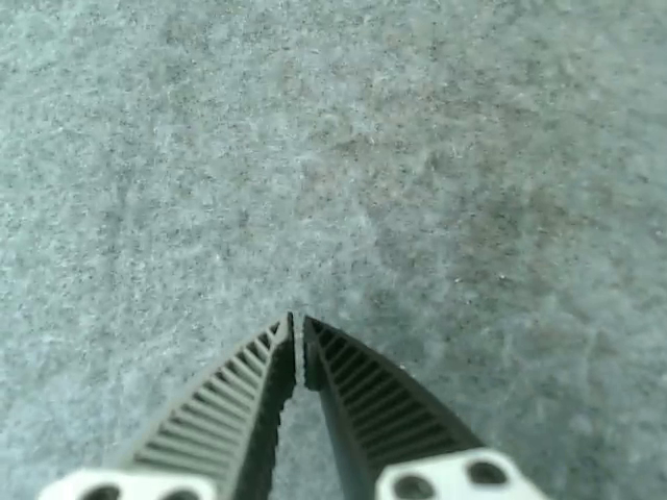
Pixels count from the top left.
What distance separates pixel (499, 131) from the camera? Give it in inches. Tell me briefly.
Pixel (499, 131) appears at a camera distance of 6.7 inches.
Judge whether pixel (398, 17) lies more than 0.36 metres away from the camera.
No.
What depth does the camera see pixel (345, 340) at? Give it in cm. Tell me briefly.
The distance between the lens and pixel (345, 340) is 11.8 centimetres.
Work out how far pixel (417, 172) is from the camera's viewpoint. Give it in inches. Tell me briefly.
The distance between the lens and pixel (417, 172) is 6.6 inches.
